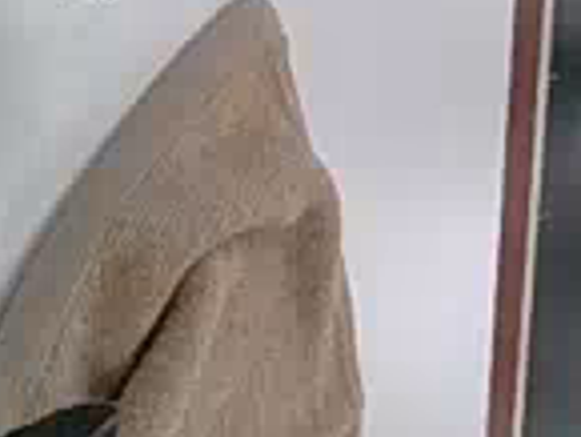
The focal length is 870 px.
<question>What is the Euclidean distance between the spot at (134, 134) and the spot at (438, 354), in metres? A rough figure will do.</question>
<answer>0.28</answer>
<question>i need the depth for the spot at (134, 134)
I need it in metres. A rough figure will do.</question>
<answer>0.28</answer>
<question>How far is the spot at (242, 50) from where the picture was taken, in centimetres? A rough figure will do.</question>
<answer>31</answer>
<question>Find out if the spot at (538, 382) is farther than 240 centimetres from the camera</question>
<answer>Yep</answer>
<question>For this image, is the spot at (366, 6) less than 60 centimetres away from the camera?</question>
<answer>Yep</answer>
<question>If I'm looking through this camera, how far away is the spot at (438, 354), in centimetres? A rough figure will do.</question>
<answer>50</answer>
